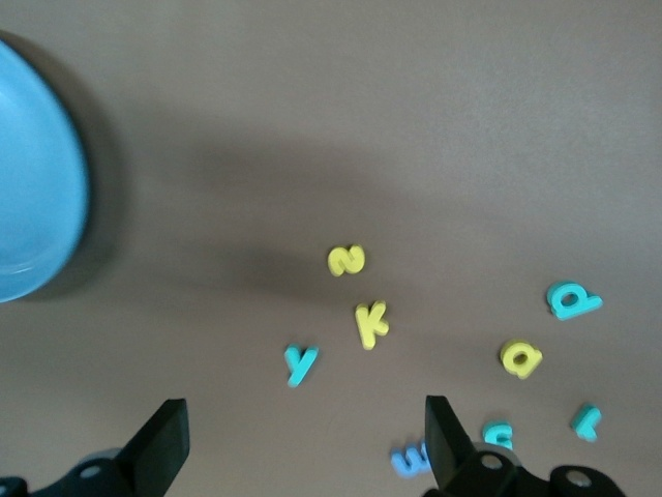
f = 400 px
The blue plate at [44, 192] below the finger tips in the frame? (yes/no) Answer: no
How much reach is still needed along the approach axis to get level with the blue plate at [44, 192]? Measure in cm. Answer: 13.2
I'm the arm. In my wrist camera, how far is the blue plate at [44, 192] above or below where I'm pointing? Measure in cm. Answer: up by 9.5
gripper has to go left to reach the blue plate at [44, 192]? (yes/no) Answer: yes
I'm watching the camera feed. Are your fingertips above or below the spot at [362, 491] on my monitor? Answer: above
